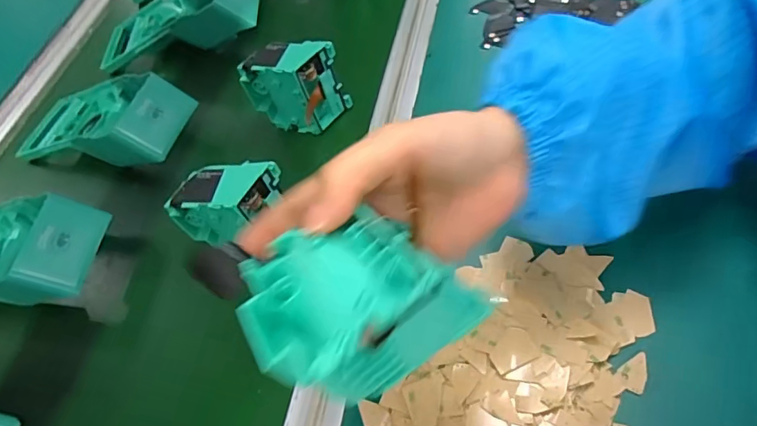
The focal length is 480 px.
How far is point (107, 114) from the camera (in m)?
0.444
